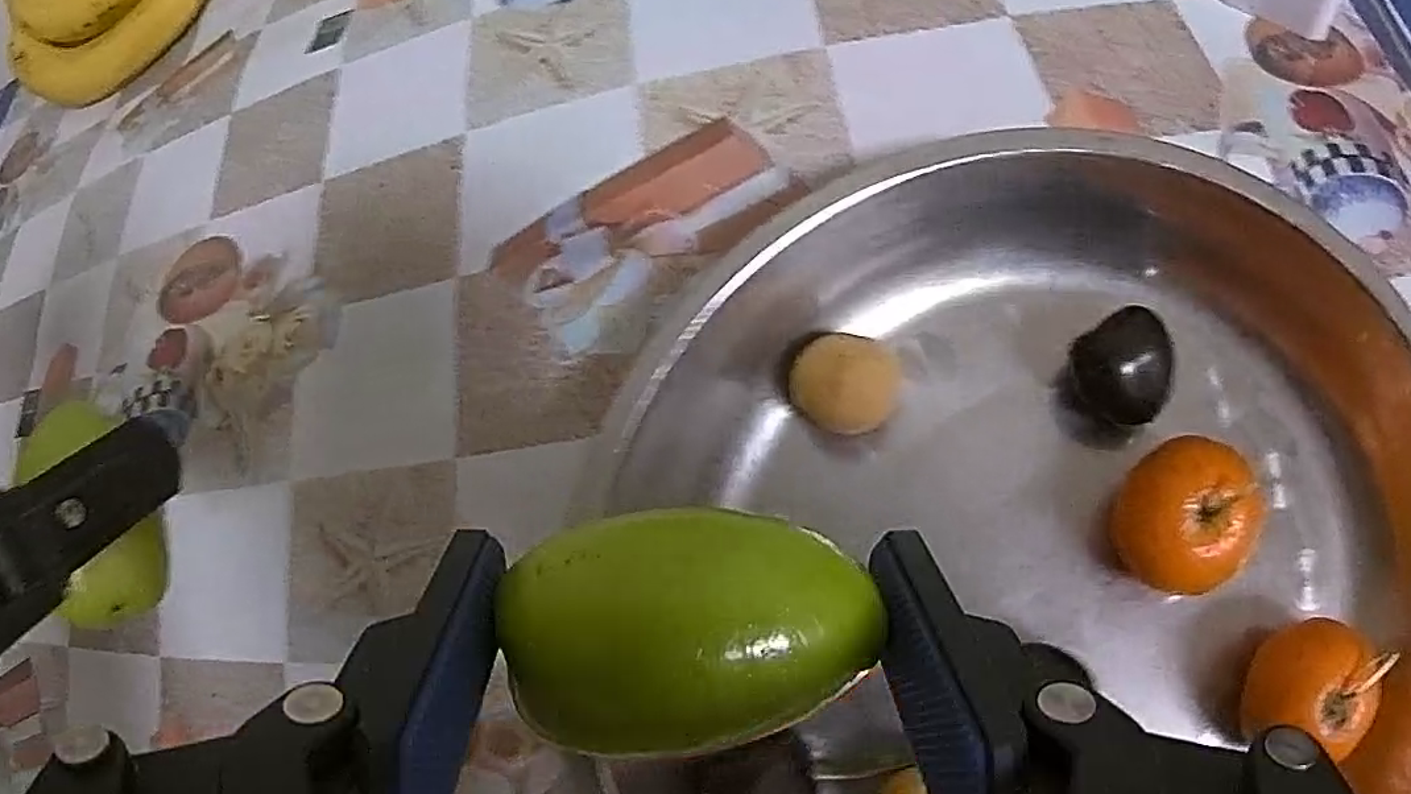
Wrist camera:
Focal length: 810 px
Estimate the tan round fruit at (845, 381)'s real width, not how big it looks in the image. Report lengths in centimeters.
3.2
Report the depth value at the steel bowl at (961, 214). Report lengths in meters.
0.203
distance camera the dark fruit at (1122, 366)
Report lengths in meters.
0.176
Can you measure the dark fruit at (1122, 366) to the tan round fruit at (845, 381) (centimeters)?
7.0
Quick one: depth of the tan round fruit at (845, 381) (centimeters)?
19.6
